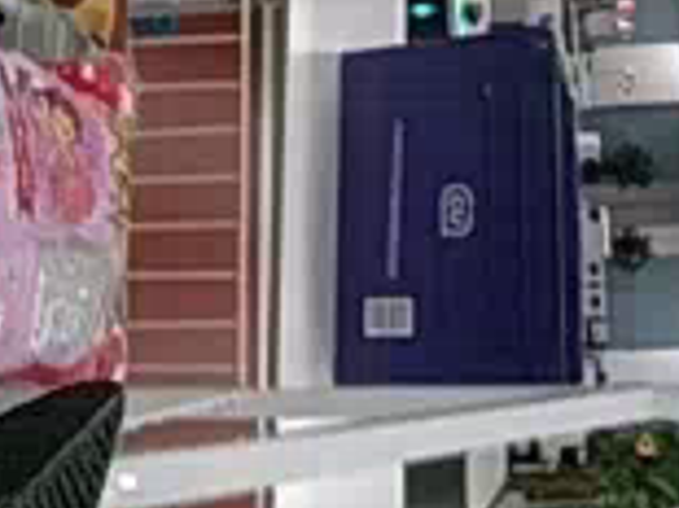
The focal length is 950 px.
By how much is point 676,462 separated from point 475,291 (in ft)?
24.956

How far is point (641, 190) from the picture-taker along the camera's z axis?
1041.7cm

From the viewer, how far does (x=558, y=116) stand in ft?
4.281

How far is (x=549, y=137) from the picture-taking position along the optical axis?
1296 mm

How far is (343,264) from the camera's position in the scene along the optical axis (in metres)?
1.408

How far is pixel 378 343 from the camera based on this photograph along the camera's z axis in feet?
4.492

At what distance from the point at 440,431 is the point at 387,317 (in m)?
1.000

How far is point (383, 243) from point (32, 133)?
987 mm

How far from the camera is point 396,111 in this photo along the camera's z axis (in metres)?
1.400

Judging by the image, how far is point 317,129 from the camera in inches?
54.36

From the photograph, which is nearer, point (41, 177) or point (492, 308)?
point (41, 177)

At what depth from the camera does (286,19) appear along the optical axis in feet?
4.276

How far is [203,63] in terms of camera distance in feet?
6.188

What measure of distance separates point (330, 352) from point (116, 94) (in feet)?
3.035

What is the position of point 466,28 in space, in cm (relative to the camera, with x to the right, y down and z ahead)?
(45.0, -79.8, 329.0)

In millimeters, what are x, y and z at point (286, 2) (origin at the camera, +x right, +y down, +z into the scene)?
(-70, -346, 1305)

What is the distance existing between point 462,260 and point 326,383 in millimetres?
255

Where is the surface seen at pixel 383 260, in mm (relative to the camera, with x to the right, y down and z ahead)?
(67, 8, 1384)

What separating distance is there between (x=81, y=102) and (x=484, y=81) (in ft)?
3.130

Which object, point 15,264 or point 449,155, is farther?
point 449,155
